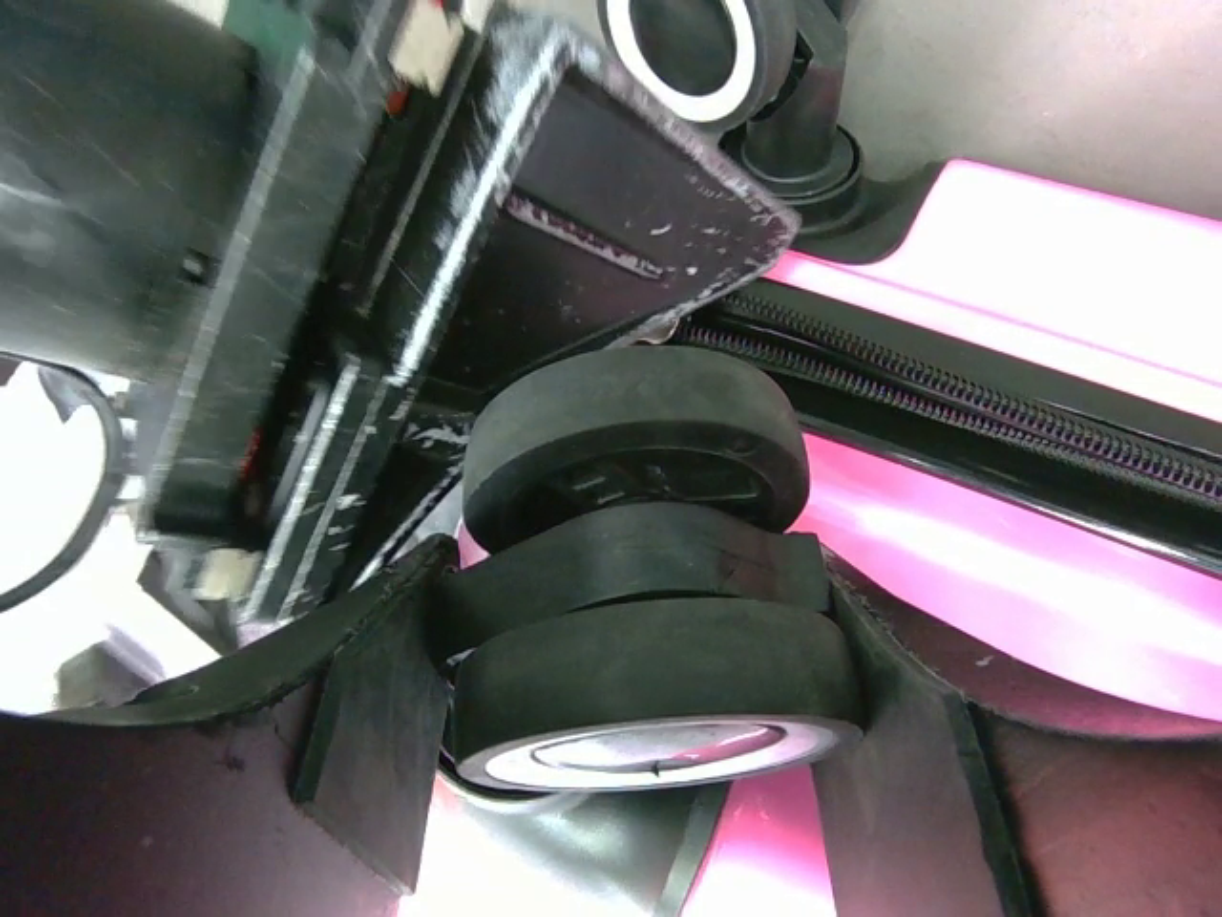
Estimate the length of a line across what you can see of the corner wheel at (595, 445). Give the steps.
Actual span ≈ 5.6 cm
Opposite edges: (464, 454), (801, 431)
Apparent span = sqrt((801 - 464)^2 + (454 - 431)^2) = 338 px
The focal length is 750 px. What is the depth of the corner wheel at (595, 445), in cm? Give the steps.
Depth = focal length * actual span / apparent span = 750 * 5.6 / 338 = 12.4 cm
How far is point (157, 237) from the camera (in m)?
0.105
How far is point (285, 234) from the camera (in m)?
0.105
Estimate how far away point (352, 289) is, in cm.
11.7
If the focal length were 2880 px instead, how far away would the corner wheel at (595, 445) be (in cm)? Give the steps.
Depth = focal length * actual span / apparent span = 2880 * 5.6 / 338 = 47.7 cm
